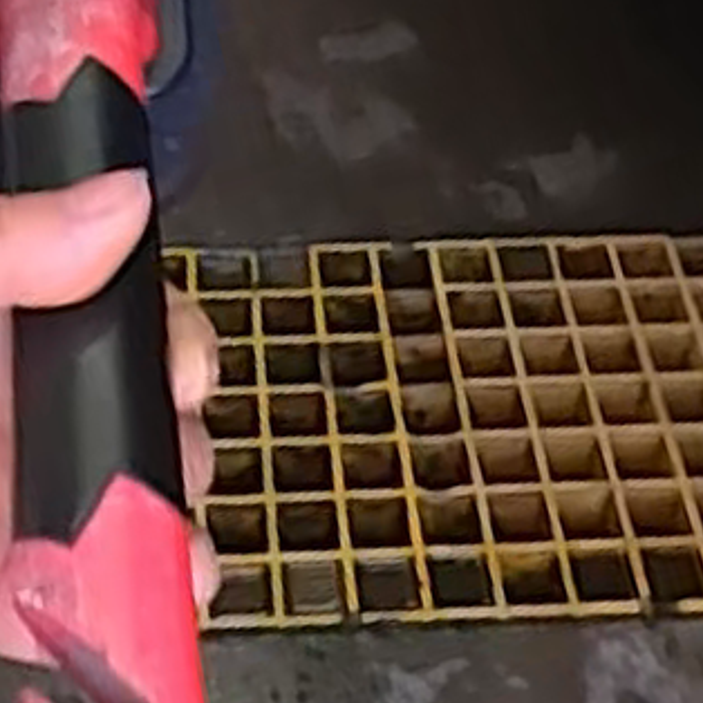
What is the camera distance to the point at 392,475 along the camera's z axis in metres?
0.89

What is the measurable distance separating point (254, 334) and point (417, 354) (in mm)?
100

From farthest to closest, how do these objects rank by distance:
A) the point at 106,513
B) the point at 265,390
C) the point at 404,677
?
the point at 265,390
the point at 404,677
the point at 106,513

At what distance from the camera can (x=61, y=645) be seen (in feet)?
0.83

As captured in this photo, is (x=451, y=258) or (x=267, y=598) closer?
(x=267, y=598)

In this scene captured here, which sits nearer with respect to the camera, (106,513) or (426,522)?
(106,513)

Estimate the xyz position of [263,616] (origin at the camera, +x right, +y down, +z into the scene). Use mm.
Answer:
(-46, 136, 820)

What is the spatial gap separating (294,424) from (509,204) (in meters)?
0.23

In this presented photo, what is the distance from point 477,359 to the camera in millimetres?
951

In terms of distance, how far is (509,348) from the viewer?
0.95 metres

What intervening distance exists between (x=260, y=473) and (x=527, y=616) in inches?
6.58

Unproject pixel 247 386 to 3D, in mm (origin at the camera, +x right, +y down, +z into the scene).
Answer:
(-61, 20, 924)

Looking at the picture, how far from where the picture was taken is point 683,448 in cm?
91.2

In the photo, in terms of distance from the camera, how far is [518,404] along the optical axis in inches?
36.62

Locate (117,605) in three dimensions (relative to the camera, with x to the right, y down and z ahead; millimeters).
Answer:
(-37, 40, 252)

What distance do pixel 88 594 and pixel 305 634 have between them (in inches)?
22.28

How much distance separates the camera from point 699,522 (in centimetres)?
87.7

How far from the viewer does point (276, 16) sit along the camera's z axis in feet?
3.86

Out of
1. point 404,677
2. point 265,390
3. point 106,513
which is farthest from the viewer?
point 265,390

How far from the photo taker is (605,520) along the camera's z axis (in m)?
0.87

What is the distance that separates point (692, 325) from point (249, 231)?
0.28 m

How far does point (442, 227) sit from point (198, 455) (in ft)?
2.38

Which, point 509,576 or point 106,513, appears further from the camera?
point 509,576
